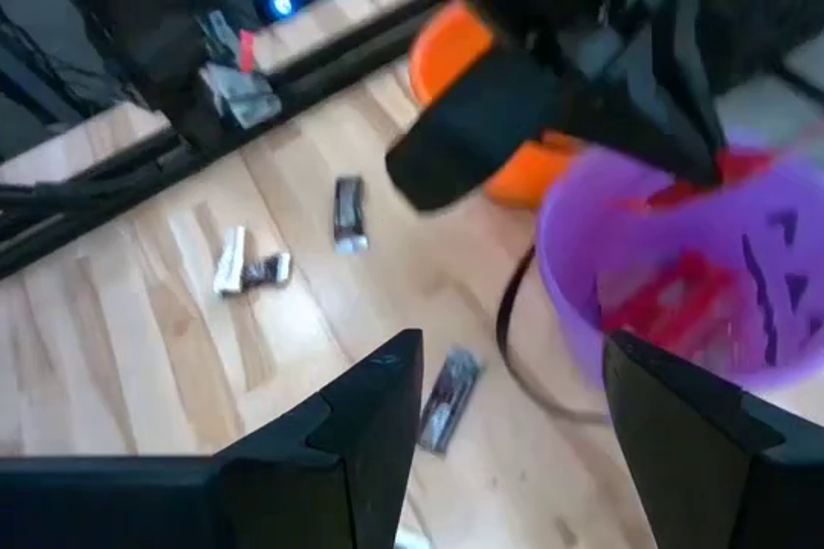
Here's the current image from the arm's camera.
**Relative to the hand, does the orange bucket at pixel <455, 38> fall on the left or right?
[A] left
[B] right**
A

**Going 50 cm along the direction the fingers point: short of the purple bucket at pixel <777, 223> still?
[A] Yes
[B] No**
B

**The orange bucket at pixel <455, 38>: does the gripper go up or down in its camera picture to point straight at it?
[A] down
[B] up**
B

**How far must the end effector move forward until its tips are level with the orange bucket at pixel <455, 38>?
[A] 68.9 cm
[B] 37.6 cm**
B

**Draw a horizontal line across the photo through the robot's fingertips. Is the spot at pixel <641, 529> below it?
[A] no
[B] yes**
B

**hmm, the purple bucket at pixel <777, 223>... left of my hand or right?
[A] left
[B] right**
B

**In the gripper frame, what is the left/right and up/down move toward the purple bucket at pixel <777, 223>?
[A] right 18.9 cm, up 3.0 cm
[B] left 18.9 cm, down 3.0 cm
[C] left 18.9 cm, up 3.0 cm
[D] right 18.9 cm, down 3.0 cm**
D

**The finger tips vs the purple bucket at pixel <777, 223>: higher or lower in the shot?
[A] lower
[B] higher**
A

